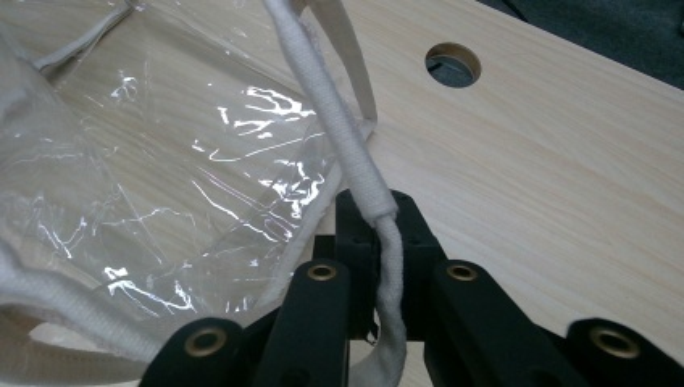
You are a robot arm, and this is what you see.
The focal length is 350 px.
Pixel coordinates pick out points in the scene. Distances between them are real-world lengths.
Question: The point at (552, 91) to the point at (423, 137), how far?
Answer: ~13.0 centimeters

Question: What is the direct line distance between the point at (421, 157) and the point at (458, 274)?
Answer: roughly 20.7 centimeters

Question: How much extra depth does the point at (552, 91) have over the point at (425, 289)?
Answer: Roughly 22.3 centimeters farther from the camera.

Question: distance camera the point at (602, 266)
Answer: 25.0 centimeters or so.

Question: Pick the farther one: the point at (523, 70) or the point at (458, 274).
Answer: The point at (523, 70) is farther.

Question: Report the depth value at the point at (423, 137).
Answer: The depth is 28.1 centimeters.

Question: If I'm looking through this camera, how far away is the point at (421, 157)?
Answer: 27.4 centimeters, roughly.

